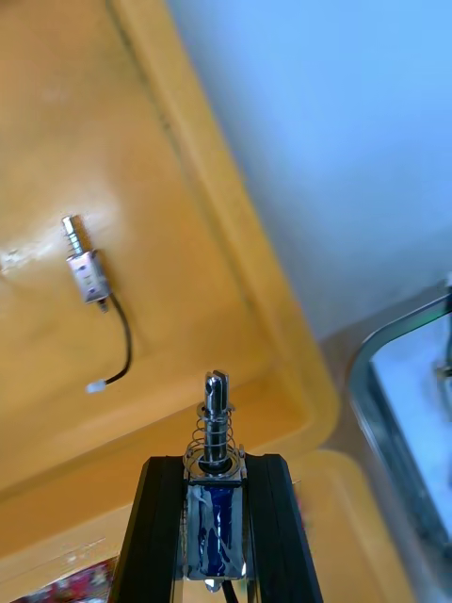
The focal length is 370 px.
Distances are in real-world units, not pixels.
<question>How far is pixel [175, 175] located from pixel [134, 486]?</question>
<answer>About 188 millimeters, straight-line.</answer>
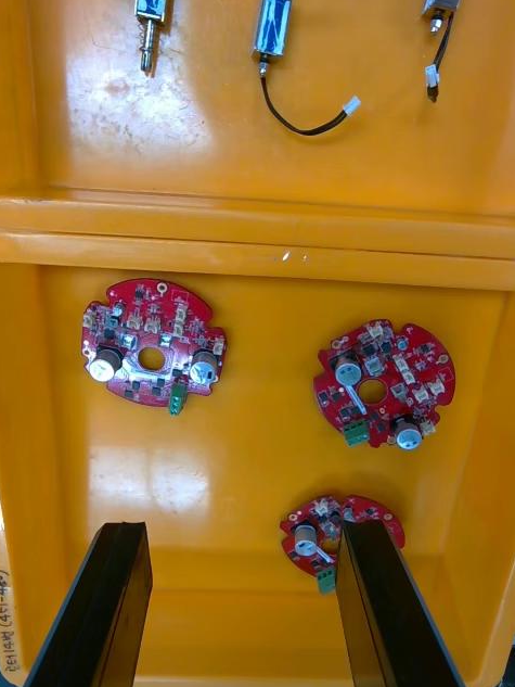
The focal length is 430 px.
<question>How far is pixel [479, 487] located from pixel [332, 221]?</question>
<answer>About 225 millimeters, straight-line.</answer>
